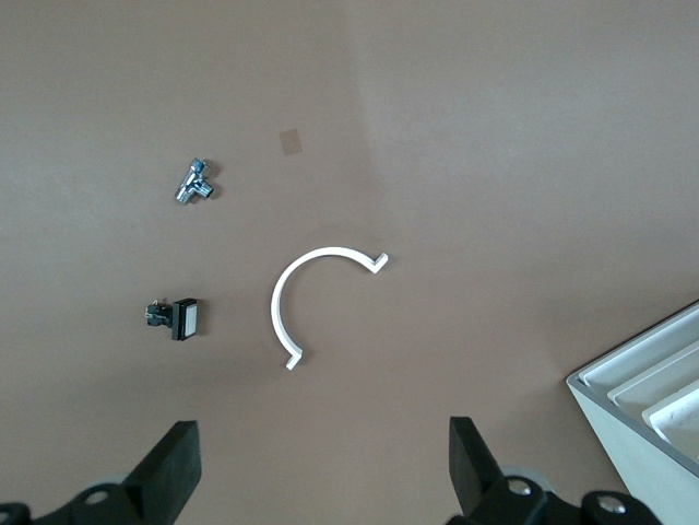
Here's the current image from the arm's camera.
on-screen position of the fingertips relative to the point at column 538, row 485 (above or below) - Above.
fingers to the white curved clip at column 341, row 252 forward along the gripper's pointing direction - 39.5 centimeters.
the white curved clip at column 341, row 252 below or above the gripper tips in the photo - Above.
